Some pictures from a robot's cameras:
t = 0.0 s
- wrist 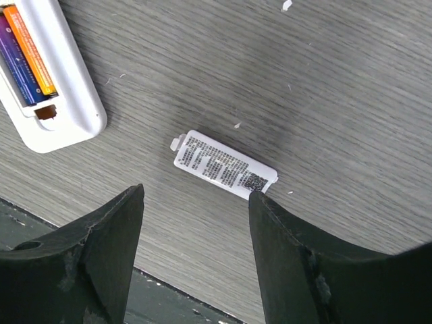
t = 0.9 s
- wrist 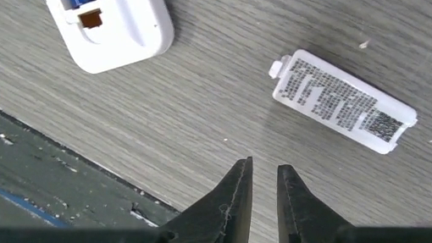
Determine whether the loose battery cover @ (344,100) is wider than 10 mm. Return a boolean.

true

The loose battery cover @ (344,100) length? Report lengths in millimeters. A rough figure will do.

Maybe 61 mm.

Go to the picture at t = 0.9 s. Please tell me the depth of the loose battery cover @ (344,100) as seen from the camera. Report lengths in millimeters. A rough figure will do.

Roughly 150 mm.

